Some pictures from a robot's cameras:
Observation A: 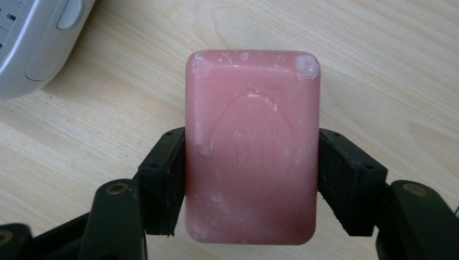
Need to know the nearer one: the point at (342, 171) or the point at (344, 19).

the point at (342, 171)

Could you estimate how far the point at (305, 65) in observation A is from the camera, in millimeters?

84 mm

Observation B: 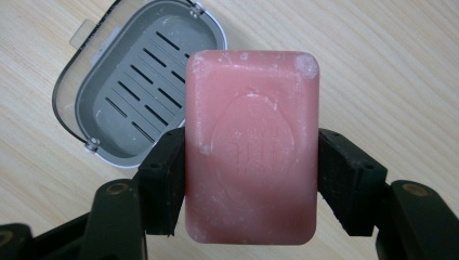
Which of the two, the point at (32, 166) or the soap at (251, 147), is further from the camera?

the point at (32, 166)

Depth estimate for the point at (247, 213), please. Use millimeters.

87 mm

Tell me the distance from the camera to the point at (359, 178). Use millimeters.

69 mm

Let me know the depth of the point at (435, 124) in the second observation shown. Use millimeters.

224 mm

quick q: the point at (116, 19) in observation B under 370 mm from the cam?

yes

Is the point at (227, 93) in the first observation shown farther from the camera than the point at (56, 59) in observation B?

no

